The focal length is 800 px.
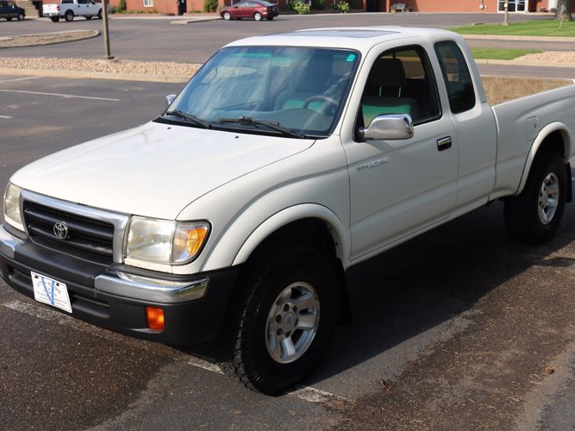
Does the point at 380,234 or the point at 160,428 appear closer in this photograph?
the point at 160,428

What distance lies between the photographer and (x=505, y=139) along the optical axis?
623cm

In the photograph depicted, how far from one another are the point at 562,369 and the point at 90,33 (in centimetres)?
4025

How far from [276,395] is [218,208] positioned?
1.15 m

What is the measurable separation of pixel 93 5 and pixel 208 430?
58.5 m

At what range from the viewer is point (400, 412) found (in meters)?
4.26

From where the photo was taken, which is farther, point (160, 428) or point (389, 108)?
point (389, 108)

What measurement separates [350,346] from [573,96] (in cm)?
351

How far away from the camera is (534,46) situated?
30442 millimetres

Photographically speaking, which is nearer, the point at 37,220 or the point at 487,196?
the point at 37,220

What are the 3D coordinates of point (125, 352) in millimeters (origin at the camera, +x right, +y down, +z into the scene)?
(-1014, 855, 5053)

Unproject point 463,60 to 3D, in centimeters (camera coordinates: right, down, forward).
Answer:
(132, -117, 604)

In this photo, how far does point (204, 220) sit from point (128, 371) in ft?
4.28

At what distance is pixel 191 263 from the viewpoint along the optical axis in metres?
3.98

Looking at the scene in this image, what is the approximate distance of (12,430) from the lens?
4137 millimetres

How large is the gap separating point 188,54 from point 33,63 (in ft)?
21.1

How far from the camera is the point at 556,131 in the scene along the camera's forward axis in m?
6.94

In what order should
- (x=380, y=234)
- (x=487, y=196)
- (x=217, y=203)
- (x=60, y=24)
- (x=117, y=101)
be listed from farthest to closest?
(x=60, y=24), (x=117, y=101), (x=487, y=196), (x=380, y=234), (x=217, y=203)

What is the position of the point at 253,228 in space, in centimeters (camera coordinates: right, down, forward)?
(-18, 7, 414)

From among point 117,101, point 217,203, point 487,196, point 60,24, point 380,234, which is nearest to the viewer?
point 217,203

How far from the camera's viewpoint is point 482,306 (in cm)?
573

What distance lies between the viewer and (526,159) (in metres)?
6.53

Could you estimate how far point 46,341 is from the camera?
520 cm
